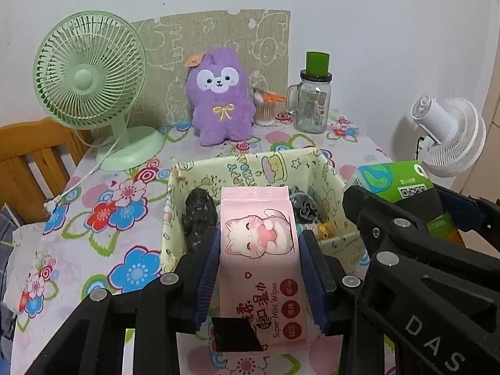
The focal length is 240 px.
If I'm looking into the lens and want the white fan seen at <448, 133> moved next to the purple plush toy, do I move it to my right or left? right
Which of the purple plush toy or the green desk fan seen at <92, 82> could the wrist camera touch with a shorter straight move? the green desk fan
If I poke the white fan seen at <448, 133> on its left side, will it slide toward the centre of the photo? no
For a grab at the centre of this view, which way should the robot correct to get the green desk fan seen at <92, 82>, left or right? left
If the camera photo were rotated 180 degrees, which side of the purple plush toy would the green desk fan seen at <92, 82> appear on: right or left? right
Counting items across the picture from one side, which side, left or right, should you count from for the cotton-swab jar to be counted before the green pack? left
